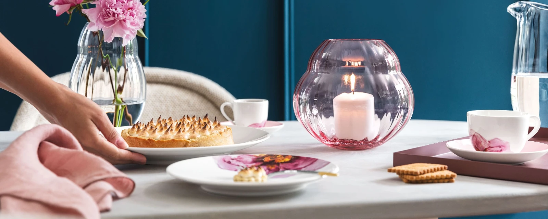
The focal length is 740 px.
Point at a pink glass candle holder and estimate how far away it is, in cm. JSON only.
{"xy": [353, 94], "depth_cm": 132.7}
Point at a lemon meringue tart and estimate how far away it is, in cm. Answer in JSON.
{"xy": [178, 133], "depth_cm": 121.1}
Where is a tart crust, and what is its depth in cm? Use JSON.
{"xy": [181, 142], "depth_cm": 118.9}
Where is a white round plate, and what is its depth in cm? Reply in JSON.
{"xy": [230, 164], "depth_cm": 110.8}
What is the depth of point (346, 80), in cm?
134.1
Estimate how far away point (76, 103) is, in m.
1.174
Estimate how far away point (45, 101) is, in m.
1.196
